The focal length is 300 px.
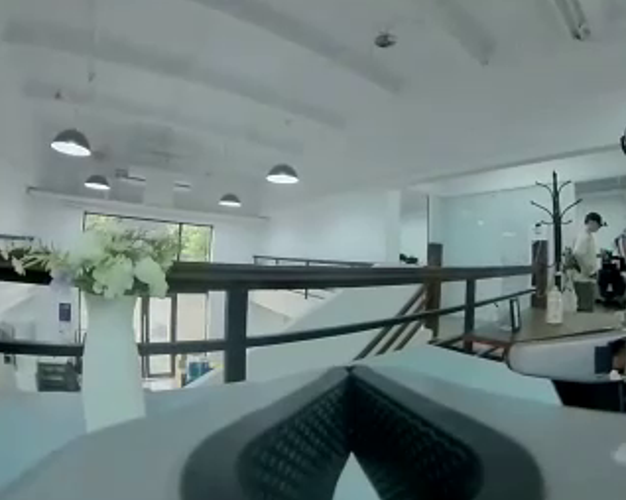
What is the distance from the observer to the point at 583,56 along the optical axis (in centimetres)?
198.1

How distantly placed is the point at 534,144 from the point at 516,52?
125.5cm

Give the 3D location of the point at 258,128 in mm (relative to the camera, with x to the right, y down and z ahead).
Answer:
(-1068, -2306, 5406)

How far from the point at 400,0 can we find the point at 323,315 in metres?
3.30

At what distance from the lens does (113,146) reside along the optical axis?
5403mm

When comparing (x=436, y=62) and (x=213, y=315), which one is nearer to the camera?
(x=436, y=62)

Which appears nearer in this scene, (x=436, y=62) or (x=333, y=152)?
(x=436, y=62)

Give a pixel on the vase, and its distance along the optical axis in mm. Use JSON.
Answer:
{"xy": [113, 359], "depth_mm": 369}

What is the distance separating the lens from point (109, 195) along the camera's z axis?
5545mm

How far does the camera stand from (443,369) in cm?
80.3

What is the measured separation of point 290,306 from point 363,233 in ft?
8.11

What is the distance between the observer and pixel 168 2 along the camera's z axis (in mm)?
2541

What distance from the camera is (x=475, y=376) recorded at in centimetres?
72.8

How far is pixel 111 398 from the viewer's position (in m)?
0.36

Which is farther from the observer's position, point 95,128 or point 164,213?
point 164,213

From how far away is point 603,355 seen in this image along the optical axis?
0.14 meters

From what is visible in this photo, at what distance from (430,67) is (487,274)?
321.9 centimetres

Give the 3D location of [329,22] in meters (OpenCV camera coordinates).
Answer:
(0.139, -2.589, 2.837)
